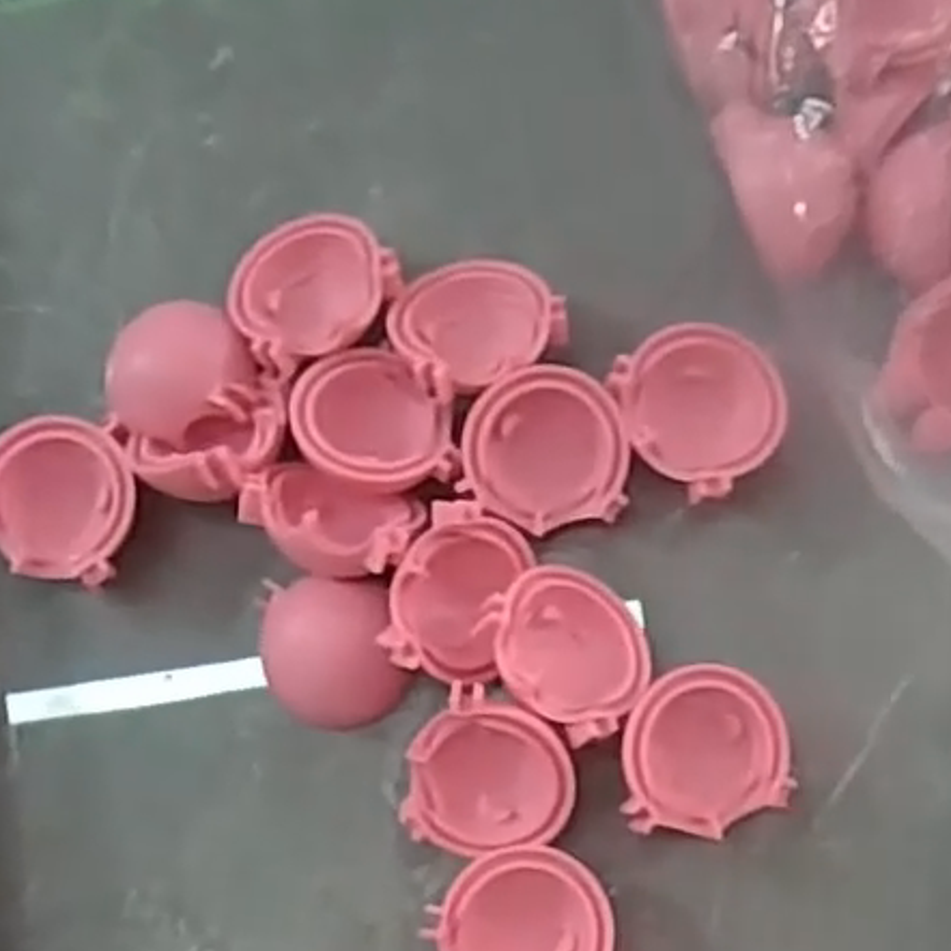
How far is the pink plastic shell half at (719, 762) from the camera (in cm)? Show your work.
Edge pixels: (708, 663), (708, 839)
True size ≈ 3.1 cm
Size in the image = 839 - 663 = 176 px
Focal length ≈ 1290 px
Distance = focal length · true size / size in the image = 1290 · 3.1 / 176 = 22.7 cm
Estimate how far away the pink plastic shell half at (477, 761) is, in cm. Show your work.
Edge pixels: (407, 771), (574, 771)
True size ≈ 2.9 cm
Size in the image = 574 - 407 = 167 px
Distance = focal length · true size / size in the image = 1290 · 2.9 / 167 = 22.4 cm
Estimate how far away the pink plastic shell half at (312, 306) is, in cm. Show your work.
Edge pixels: (248, 345), (391, 250)
True size ≈ 3.3 cm
Size in the image = √((391 - 248)² + (345 - 250)²) = 172 px
Distance = focal length · true size / size in the image = 1290 · 3.3 / 172 = 24.8 cm
